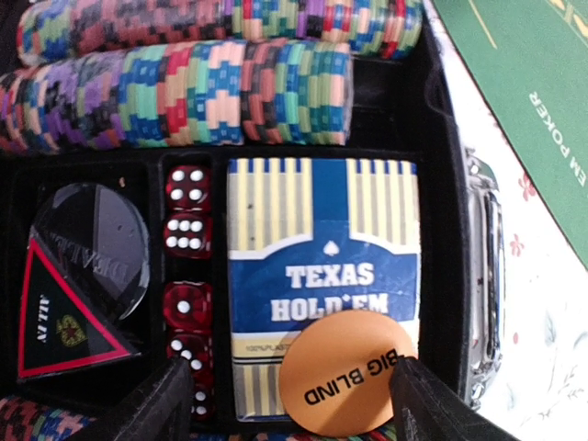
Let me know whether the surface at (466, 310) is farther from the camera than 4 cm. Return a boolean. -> True
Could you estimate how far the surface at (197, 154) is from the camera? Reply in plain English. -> Close to 10.6 cm.
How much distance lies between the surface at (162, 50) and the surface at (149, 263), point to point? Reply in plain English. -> About 7.5 cm.
